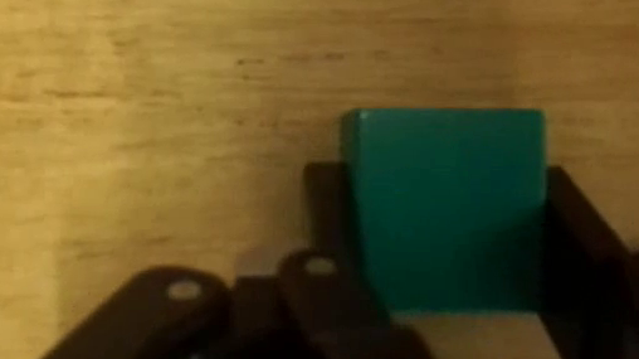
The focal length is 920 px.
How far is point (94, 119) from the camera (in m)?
0.175
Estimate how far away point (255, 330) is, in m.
0.120
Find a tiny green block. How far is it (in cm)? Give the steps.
Location: (445, 165)
Edges: (444, 110), (444, 311)
Apparent size = 311 - 110 = 201 px
True size: about 3.3 cm
Distance = focal length * true size / apparent size = 920 * 3.3 / 201 = 15.1 cm
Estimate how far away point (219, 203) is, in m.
0.175
